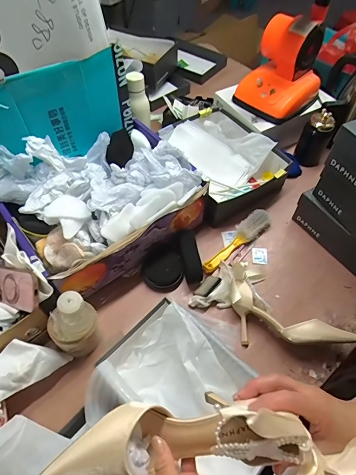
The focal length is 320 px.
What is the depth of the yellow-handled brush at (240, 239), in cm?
78.4
